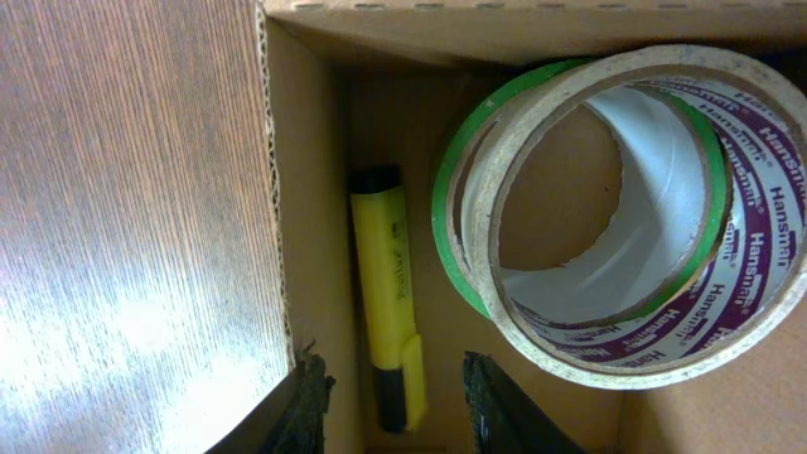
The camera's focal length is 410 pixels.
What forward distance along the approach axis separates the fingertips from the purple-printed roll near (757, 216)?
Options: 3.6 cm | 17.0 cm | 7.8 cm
3.6 cm
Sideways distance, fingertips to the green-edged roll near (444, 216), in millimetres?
right by 15 mm
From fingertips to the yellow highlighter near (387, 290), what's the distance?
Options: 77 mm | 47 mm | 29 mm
77 mm
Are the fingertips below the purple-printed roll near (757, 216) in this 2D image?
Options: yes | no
yes
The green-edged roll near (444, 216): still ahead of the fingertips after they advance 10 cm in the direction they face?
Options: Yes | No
No
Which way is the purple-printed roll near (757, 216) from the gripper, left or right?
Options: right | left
right
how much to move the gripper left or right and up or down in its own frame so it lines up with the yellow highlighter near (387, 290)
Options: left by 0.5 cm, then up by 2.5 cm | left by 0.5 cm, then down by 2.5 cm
left by 0.5 cm, then down by 2.5 cm
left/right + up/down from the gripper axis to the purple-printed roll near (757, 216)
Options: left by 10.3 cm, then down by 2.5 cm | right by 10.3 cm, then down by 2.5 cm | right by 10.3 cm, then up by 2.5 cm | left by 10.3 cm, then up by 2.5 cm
right by 10.3 cm, then up by 2.5 cm
